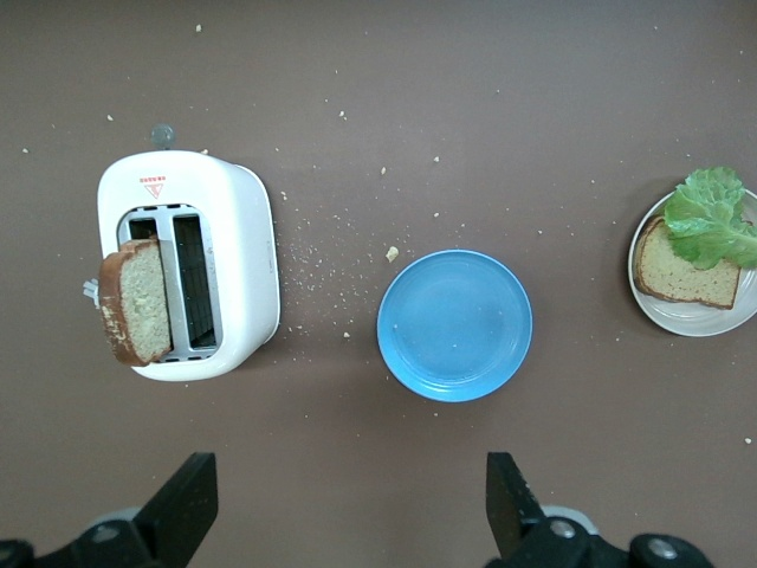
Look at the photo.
Poking the toaster so it moves toward the image's vertical centre line: left or right side?
a) right
b) left
=> b)
Which direction, right or left, would a camera pan that heads away from the toaster?
a) right
b) left
=> a)
